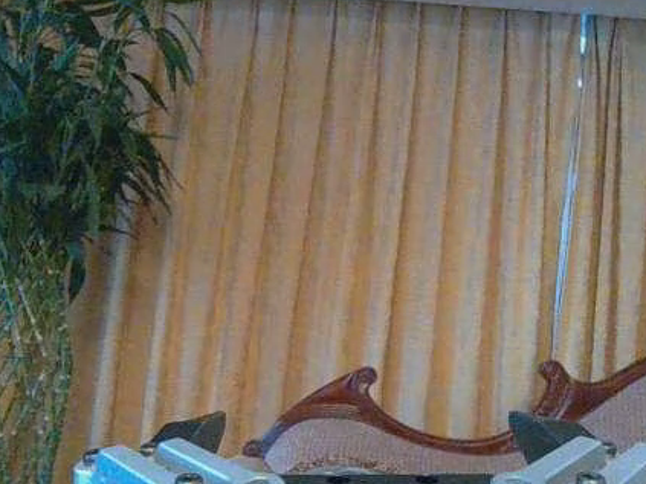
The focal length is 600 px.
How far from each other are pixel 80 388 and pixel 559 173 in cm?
207.2

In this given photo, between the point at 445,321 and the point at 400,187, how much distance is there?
1.835 ft

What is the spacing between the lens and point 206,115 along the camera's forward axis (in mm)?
2518

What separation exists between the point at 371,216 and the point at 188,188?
752 millimetres

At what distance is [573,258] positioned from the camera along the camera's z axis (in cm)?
230.4

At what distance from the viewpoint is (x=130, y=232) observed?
2.469 metres

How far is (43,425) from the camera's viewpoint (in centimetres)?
186.1

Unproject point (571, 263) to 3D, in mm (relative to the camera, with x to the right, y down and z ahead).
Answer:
(965, 84, 2302)

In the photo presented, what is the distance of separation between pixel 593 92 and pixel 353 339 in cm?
137.7

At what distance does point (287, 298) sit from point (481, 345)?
78.2cm

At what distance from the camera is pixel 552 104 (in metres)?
2.409

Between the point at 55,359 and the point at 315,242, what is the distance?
3.392 feet

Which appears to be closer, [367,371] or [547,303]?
[367,371]

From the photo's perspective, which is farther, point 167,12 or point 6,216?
point 167,12

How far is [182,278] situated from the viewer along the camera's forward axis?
243.2cm

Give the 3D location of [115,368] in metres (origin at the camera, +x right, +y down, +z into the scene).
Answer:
(-0.828, 0.508, 2.386)

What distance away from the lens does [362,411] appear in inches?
70.10

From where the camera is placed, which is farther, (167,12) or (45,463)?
(167,12)

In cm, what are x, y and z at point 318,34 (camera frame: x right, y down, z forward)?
(-1.7, -85.0, 253.4)

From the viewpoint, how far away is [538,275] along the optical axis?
2299mm

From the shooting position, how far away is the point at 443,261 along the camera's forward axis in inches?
92.71
